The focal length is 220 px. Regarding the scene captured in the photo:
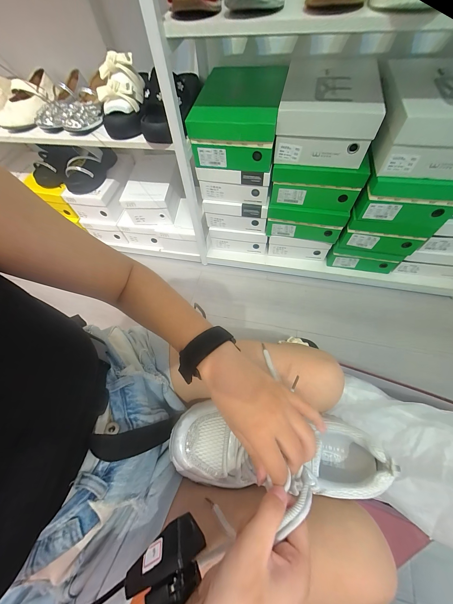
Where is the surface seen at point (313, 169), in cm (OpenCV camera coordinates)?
(23.2, -35.3, 59.2)

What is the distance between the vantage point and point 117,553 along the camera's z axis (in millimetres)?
255

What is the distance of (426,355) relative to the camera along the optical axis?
0.72 meters

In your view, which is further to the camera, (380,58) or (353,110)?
(380,58)

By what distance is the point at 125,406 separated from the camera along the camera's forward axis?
11.19 inches

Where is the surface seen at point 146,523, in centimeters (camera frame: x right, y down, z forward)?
(-9.6, 26.6, 26.7)

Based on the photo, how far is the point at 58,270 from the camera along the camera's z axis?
0.20m

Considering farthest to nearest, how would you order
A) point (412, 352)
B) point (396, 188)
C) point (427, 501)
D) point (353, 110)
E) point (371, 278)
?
point (371, 278), point (412, 352), point (396, 188), point (353, 110), point (427, 501)

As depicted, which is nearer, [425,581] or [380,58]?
[425,581]

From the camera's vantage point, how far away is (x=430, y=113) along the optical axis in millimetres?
436

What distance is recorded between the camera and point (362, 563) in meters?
0.21

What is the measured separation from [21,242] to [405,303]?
40.39 inches

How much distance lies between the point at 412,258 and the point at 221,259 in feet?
2.18

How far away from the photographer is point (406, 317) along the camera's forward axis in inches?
31.00

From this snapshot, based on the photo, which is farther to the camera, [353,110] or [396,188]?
[396,188]

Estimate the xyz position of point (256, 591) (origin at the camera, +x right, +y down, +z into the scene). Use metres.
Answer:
(0.020, 0.190, 0.146)

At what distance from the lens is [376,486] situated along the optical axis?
0.22m

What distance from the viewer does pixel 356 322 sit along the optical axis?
0.80 m

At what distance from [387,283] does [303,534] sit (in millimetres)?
878

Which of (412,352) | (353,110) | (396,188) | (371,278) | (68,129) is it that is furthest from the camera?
(371,278)

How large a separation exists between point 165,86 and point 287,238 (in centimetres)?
52.9

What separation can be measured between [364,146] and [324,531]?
27.95 inches

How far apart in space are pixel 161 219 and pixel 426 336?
3.305 ft
